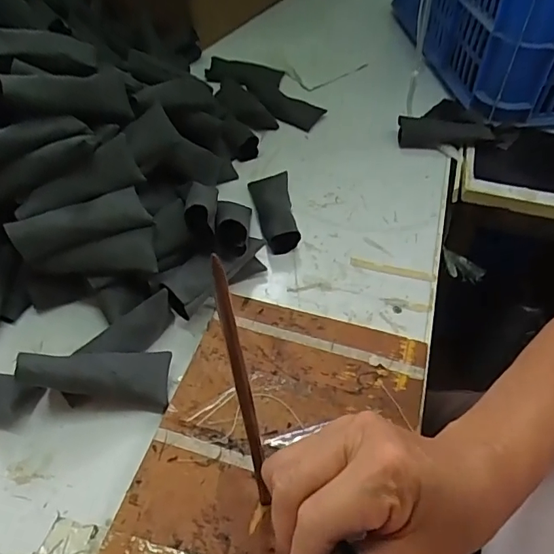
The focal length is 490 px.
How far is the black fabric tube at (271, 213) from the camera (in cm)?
49.0
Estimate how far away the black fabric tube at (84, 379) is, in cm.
36.1
